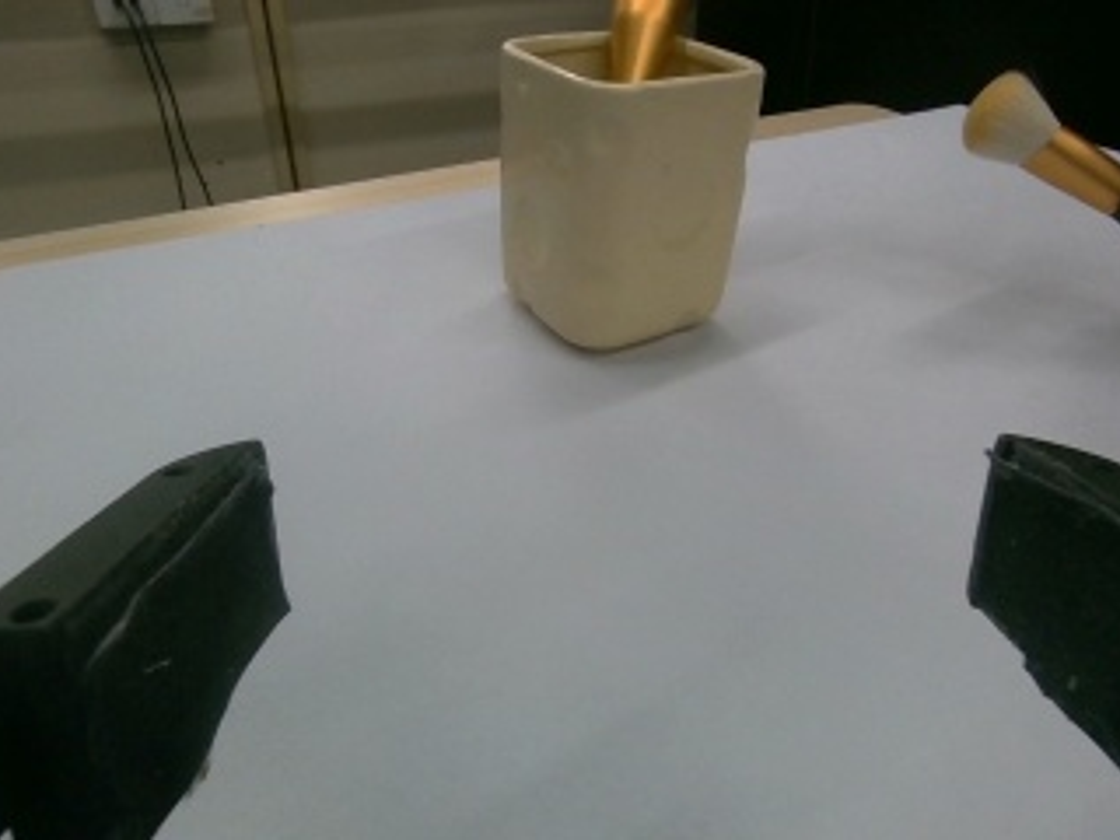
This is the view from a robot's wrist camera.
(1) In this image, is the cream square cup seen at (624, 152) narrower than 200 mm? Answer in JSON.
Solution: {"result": true}
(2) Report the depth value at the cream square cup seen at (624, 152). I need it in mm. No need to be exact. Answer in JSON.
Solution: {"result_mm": 262}
